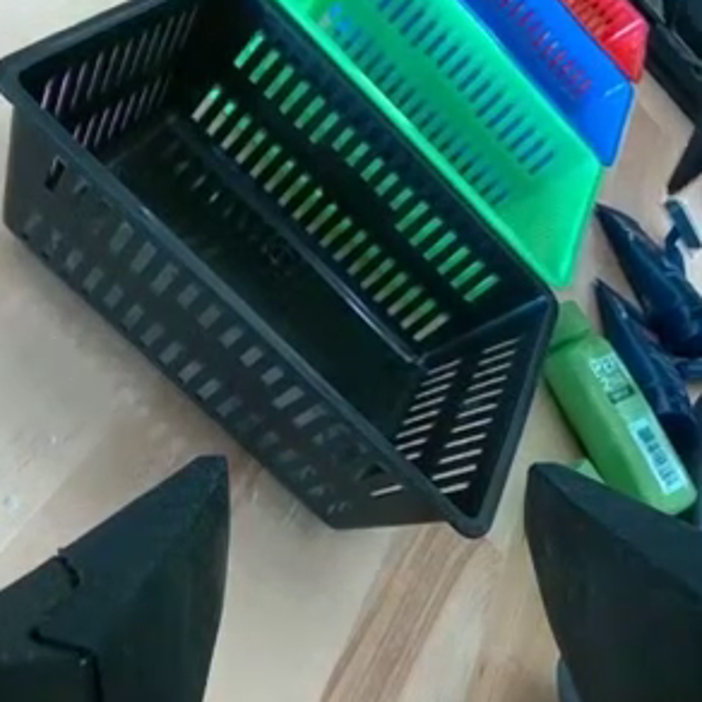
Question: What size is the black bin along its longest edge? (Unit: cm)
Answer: 16.0 centimeters.

